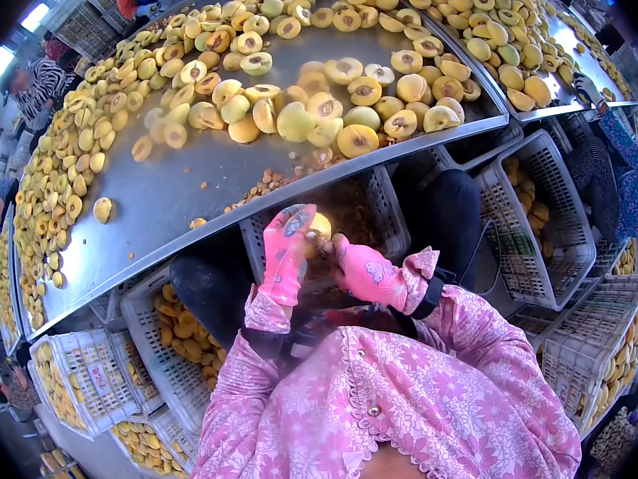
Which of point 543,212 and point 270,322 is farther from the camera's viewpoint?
point 543,212

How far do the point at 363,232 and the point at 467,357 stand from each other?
513 mm

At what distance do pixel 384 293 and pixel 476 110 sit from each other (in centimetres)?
48.0

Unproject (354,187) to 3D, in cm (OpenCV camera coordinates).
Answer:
(12.1, -17.9, 82.4)

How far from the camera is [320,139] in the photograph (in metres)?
0.39

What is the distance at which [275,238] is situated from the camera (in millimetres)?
321

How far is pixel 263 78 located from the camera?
501mm

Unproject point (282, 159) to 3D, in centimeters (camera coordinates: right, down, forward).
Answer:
(-6.8, -14.8, 43.9)

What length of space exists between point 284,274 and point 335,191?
58.4 cm

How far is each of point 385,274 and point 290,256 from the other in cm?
12.4

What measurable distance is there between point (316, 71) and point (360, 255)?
0.39 metres

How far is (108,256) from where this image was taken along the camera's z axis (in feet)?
1.57

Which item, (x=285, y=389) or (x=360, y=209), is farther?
(x=360, y=209)

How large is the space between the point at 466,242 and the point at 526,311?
2.651ft

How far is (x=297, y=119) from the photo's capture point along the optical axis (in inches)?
15.01

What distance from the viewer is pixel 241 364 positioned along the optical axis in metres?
0.28

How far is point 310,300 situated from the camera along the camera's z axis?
0.81m

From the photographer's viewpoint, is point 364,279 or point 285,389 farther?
point 364,279

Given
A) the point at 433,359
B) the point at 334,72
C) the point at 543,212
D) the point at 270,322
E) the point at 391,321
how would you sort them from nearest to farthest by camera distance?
1. the point at 433,359
2. the point at 270,322
3. the point at 391,321
4. the point at 334,72
5. the point at 543,212

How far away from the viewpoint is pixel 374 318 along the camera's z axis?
1.208 ft

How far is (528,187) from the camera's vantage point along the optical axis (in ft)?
2.21

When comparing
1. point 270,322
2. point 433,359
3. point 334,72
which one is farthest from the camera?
point 334,72

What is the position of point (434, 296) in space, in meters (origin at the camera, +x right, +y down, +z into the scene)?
(0.147, 0.072, 0.283)
